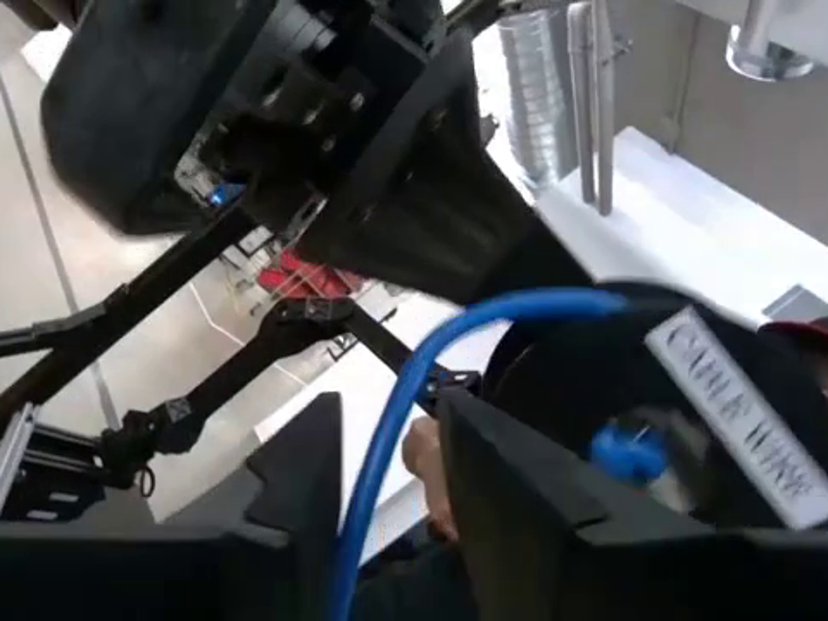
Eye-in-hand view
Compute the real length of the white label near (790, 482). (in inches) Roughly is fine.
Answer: 2 inches
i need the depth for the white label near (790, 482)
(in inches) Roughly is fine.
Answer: 4 inches
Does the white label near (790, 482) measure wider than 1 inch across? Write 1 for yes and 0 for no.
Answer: 0
